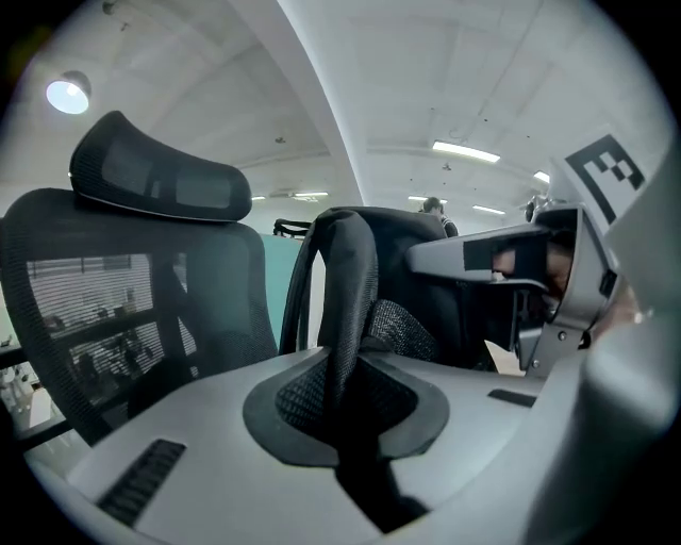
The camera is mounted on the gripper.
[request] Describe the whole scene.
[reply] A fisheye view of a bright office-like room shows a black mesh chair with a headrest on the left and a black bag with straps in the middle. Pale gripper parts fill the foreground, and a black-and-white square marker is on the right. A person is partly visible in the background under a white ceiling with lights.
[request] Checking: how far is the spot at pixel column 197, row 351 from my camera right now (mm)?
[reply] 218mm
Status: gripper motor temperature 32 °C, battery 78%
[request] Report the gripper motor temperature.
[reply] The gripper motor temperature is 32 °C.
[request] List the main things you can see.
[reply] Mesh office chair, black bag, gripper, ceiling lights, a person
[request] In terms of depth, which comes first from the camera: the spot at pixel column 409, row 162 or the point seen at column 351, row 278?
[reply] The point seen at column 351, row 278
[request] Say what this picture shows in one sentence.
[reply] A wide fisheye view from a gripper shows a black bag with straps next to a black mesh office chair in a white-ceilinged room.
